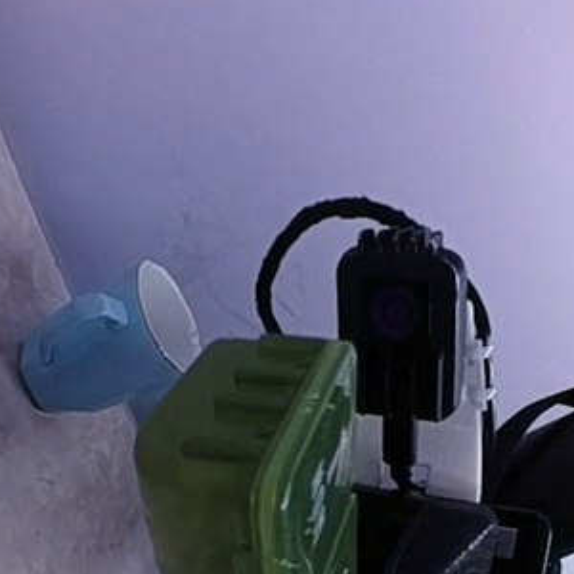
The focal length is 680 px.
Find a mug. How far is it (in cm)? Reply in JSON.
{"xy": [115, 345], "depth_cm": 41.1}
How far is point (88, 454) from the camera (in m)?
0.497
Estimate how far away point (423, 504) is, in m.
0.178
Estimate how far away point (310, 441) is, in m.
0.083
